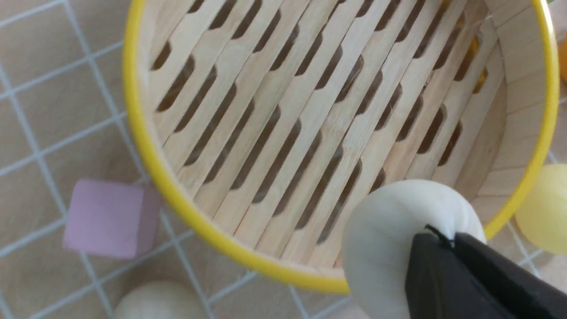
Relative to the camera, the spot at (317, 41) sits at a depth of 243 millimeters.
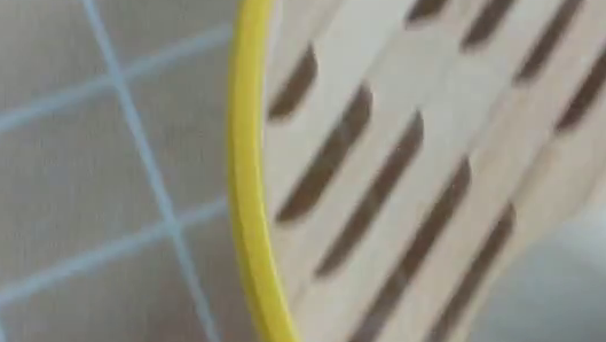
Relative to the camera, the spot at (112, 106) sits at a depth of 269 millimeters.
